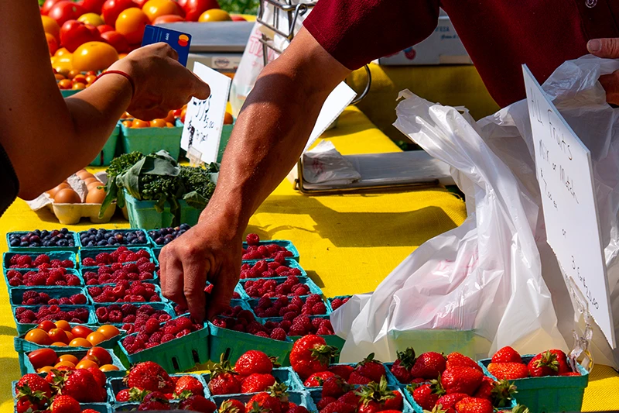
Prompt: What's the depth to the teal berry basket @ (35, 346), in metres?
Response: The range from the camera to the teal berry basket @ (35, 346) is 1.434 m.

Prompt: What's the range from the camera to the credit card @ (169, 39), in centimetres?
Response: In this image, the depth of the credit card @ (169, 39) is roughly 186.4 cm.

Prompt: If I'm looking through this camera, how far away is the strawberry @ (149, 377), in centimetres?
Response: From the viewpoint of this photo, the strawberry @ (149, 377) is 131.5 cm away.

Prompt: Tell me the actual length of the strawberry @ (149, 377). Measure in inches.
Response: The object referred to as the strawberry @ (149, 377) is roughly 2.0 in long.

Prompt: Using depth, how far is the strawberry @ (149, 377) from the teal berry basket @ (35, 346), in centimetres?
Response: Straight-line distance, the strawberry @ (149, 377) to the teal berry basket @ (35, 346): 19.3 cm.

